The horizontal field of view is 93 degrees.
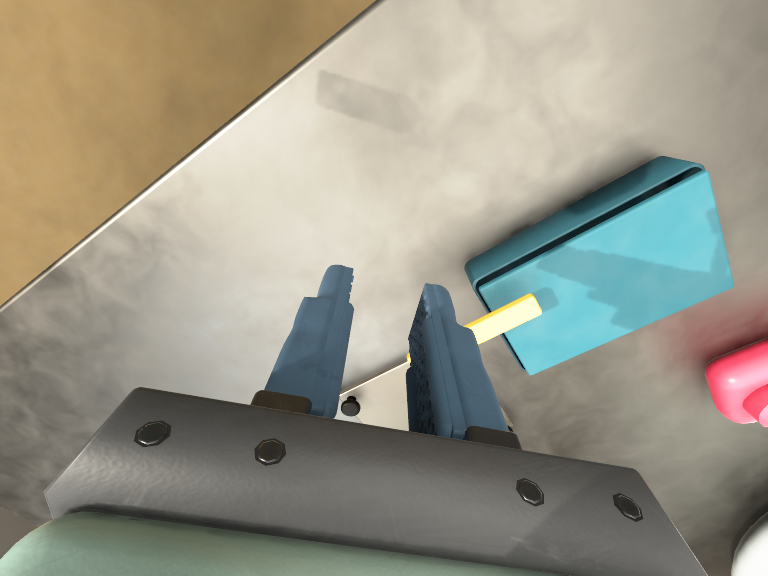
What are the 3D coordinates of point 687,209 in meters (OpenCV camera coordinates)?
(0.263, -0.068, 0.314)

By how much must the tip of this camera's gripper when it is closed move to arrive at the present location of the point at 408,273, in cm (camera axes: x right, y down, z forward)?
(2.9, -2.3, 26.2)

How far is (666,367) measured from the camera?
47.5 centimetres

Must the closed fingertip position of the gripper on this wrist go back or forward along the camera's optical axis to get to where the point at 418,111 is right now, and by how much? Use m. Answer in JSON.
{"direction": "forward", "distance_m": 0.184}

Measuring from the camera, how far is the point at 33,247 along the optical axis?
124.6 cm

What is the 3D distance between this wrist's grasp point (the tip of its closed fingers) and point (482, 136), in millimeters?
264

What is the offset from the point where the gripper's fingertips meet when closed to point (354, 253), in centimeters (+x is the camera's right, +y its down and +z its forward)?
(-3.2, -4.5, 25.1)

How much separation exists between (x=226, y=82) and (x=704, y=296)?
1154mm

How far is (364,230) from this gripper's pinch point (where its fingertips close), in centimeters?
24.9

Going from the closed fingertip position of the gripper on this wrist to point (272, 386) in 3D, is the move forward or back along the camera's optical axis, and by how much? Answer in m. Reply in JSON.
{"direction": "back", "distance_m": 0.072}

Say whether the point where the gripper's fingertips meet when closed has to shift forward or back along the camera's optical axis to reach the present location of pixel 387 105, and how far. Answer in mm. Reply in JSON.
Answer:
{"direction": "forward", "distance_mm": 182}

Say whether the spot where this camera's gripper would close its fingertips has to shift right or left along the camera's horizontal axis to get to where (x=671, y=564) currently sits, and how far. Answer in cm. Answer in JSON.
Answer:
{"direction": "right", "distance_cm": 4.4}

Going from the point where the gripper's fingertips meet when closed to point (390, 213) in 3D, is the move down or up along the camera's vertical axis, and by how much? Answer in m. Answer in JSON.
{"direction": "up", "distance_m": 0.085}

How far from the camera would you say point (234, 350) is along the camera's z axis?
469mm

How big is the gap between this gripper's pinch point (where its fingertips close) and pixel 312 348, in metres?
0.06

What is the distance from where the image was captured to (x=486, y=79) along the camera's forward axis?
1.067ft

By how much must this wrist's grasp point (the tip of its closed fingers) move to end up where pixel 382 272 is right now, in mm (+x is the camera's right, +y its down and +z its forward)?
(-1, -24, 261)

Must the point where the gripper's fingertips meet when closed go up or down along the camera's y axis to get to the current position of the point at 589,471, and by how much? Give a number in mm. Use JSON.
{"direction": "down", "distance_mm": 27}

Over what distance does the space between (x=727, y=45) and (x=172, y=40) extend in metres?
1.17

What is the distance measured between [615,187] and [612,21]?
0.14 meters
